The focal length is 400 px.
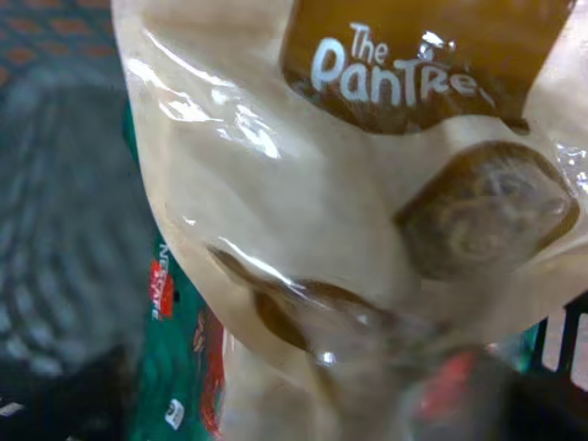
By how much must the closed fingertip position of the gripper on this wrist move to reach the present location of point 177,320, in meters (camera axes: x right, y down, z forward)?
(-0.055, 0.012, 0.090)

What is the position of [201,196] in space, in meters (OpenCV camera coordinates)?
(-0.021, -0.006, 0.093)

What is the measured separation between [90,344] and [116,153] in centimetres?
12.8

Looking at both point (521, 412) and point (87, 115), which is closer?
point (521, 412)

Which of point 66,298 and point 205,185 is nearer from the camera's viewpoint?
point 205,185

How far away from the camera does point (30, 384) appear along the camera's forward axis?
26.6 centimetres

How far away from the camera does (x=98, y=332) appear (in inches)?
10.28

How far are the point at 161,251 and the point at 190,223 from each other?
118 mm

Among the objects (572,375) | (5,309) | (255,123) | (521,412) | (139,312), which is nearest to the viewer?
(521,412)

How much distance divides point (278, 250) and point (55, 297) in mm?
242

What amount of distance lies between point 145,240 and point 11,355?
0.126 metres

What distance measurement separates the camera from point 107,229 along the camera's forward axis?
267 mm

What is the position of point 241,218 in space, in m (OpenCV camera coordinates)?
(-0.012, 0.000, 0.093)

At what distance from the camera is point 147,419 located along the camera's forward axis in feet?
0.598

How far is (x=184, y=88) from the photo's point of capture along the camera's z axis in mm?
90

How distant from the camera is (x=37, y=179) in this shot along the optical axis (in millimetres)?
281

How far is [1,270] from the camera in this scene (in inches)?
10.98

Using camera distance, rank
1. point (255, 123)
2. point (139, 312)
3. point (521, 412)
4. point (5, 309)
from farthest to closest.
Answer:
point (5, 309) > point (139, 312) > point (255, 123) > point (521, 412)

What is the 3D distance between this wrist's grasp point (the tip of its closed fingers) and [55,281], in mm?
241

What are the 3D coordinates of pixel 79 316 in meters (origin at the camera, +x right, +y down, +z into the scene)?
(-0.143, 0.064, 0.266)

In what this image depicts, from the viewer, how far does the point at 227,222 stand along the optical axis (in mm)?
93

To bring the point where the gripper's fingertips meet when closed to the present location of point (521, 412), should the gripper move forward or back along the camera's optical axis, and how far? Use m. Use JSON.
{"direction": "back", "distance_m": 0.027}

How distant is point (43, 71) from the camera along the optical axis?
0.275 meters

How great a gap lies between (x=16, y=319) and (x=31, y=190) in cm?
9.0

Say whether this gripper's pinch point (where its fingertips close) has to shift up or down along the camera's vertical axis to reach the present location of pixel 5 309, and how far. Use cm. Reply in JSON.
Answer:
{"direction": "down", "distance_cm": 2.7}

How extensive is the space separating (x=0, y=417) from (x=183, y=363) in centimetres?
15.6
